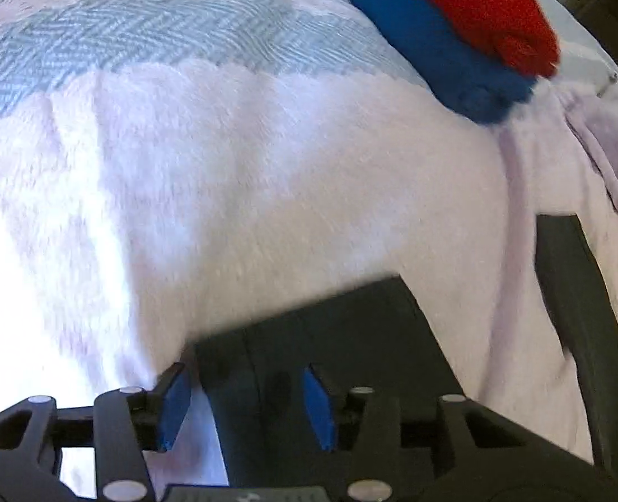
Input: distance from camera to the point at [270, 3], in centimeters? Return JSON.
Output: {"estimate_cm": 27.5}
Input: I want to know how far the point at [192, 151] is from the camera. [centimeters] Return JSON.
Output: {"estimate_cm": 19.3}
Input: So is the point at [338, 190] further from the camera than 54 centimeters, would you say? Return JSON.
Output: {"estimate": false}
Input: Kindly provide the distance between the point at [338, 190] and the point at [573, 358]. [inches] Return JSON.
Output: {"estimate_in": 9.6}
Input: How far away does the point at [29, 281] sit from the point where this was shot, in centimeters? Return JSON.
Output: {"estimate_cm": 14.0}
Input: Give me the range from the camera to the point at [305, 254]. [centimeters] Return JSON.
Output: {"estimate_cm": 21.1}
